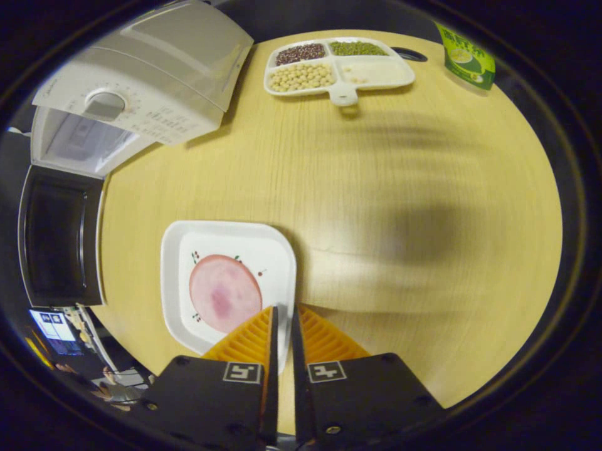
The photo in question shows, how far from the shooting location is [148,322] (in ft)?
0.71

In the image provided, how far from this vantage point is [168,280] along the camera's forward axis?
0.572 feet

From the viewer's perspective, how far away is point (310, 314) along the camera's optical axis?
127 mm

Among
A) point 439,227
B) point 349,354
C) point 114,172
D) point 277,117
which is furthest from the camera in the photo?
point 114,172

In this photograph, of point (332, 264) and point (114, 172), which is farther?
point (114, 172)

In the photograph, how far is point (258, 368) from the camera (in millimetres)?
60

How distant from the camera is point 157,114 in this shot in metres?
0.12

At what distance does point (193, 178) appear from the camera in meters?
0.20

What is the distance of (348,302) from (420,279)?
58 mm

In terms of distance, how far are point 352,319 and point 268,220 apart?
0.372ft

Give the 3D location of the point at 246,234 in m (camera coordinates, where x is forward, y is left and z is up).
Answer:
(0.157, 0.044, -0.008)

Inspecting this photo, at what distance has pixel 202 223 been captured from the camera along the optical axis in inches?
6.37

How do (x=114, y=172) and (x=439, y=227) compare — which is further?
(x=114, y=172)

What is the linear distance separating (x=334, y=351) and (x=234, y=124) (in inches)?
9.63

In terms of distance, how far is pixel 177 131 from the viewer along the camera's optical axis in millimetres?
158

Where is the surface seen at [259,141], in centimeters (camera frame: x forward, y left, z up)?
(17.6, 3.8, 9.3)

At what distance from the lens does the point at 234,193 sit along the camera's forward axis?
0.584ft

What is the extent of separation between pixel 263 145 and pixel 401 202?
134mm

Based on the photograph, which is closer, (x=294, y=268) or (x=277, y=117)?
(x=294, y=268)

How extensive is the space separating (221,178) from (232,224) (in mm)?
69

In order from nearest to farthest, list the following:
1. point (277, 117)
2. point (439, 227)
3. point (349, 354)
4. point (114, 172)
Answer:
1. point (349, 354)
2. point (439, 227)
3. point (277, 117)
4. point (114, 172)

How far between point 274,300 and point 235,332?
0.180ft

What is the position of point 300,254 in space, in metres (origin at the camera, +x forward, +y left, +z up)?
(0.153, 0.000, -0.025)
